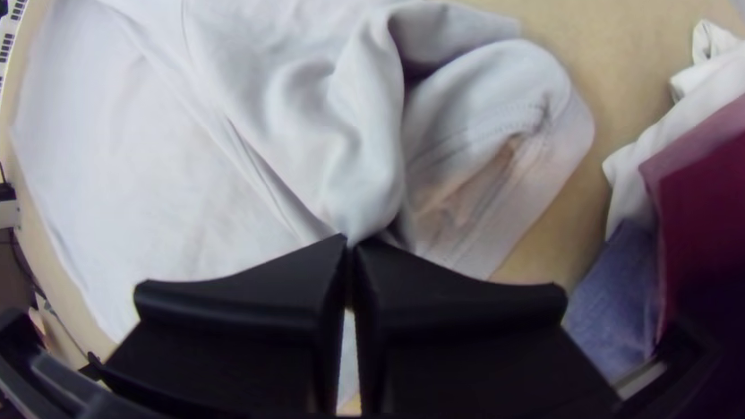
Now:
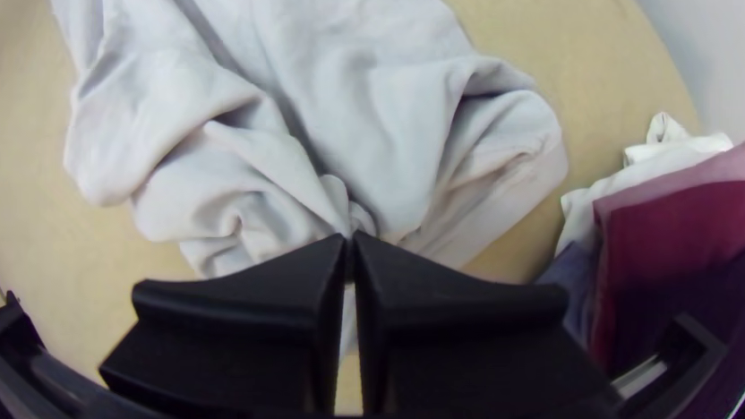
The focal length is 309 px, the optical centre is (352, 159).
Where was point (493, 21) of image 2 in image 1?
out of view
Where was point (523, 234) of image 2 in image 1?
[560, 221]
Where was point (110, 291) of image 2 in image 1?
hidden
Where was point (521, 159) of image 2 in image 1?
[521, 138]
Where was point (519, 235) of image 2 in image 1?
[556, 224]
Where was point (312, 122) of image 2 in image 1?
[264, 157]
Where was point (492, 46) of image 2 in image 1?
[463, 0]
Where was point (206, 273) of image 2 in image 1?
hidden
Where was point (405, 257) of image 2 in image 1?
on the gripper
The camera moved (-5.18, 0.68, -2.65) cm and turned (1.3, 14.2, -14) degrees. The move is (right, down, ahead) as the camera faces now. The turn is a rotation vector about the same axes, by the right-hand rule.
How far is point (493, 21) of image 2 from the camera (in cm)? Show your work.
Match in image 1: out of view, so can't triangulate
Estimated depth ≈ 18.0 cm
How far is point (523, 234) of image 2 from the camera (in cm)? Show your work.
Match in image 1: (560, 221)
Lens distortion: too large to triangulate
Estimated depth ≈ 18.0 cm
